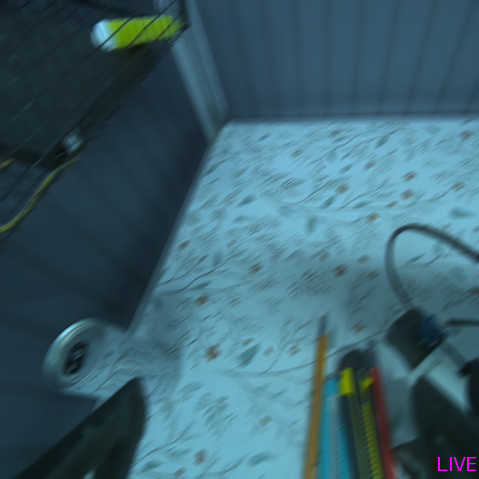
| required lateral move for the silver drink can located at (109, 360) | left |
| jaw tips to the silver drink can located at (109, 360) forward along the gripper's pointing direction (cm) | 11 |
